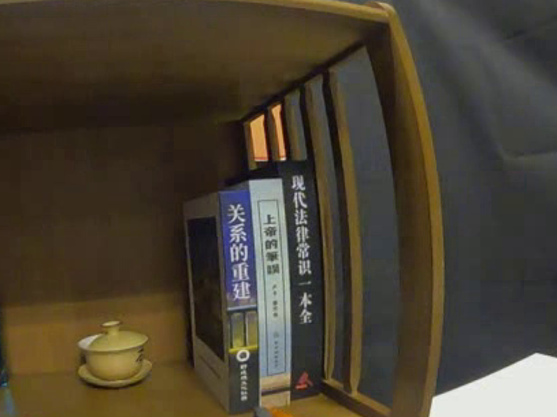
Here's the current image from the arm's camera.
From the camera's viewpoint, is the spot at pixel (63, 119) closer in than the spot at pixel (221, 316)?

No.

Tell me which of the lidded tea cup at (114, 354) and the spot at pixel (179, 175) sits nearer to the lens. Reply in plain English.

Going with the lidded tea cup at (114, 354).

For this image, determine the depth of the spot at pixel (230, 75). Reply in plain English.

43.7 centimetres or so.

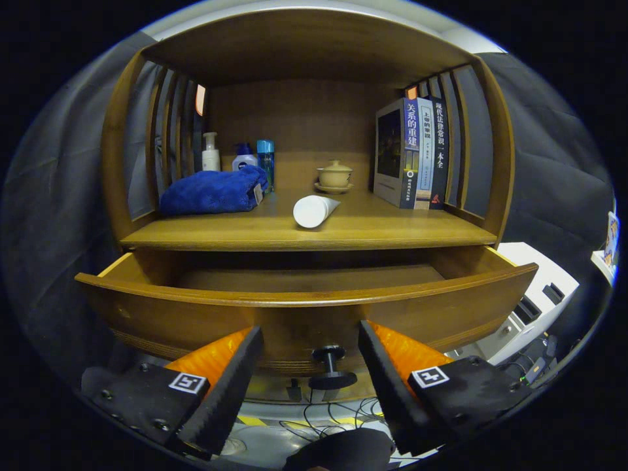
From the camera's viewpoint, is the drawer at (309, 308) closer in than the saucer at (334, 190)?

Yes.

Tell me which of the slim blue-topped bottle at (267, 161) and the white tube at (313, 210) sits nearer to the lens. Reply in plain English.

Going with the white tube.

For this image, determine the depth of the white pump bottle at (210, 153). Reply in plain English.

44.5 centimetres or so.

